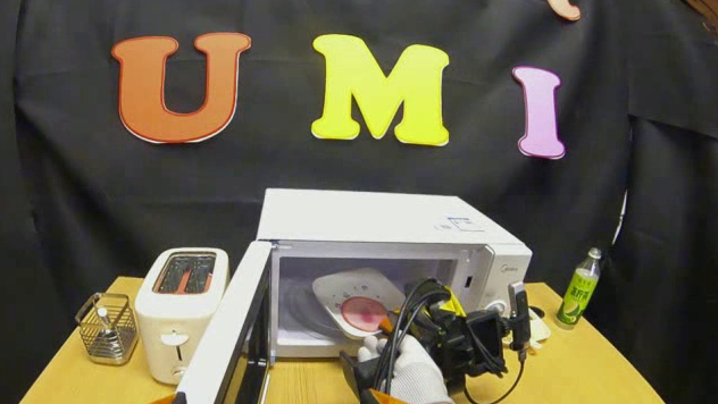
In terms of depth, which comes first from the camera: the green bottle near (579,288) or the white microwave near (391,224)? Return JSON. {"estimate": "white microwave"}
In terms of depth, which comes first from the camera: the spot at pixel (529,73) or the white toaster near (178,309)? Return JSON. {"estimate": "white toaster near (178,309)"}
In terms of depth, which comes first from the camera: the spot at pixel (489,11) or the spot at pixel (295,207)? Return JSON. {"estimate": "spot at pixel (295,207)"}
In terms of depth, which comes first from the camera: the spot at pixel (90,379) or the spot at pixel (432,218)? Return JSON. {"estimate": "spot at pixel (90,379)"}
